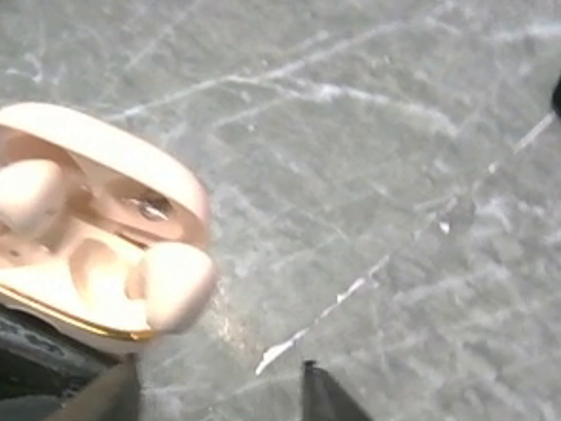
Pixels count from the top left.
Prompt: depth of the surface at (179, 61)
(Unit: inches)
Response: I'd say 20.4 in.

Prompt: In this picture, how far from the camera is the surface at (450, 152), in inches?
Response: I'd estimate 20.1 in.

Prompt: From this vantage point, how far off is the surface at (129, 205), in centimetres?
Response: Somewhere near 15.9 cm.

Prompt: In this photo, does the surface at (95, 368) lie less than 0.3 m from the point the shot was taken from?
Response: yes

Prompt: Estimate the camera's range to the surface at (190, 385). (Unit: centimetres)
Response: That's 43.7 cm.

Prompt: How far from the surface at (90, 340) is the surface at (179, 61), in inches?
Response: roughly 15.2 in

